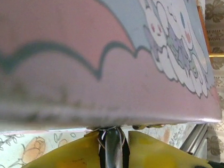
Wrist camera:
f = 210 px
Pixel <197, 163> has a depth from the camera of 66 millimetres.
Judging by eye, pixel <154, 158> is 74 millimetres from the camera.
Of pixel <152, 158> and pixel <218, 11>, nearest the camera position is pixel <152, 158>.
The picture puts pixel <223, 93> at a depth of 627 millimetres.
The direct distance between pixel <223, 93> and pixel <154, 158> works out to 641 millimetres.
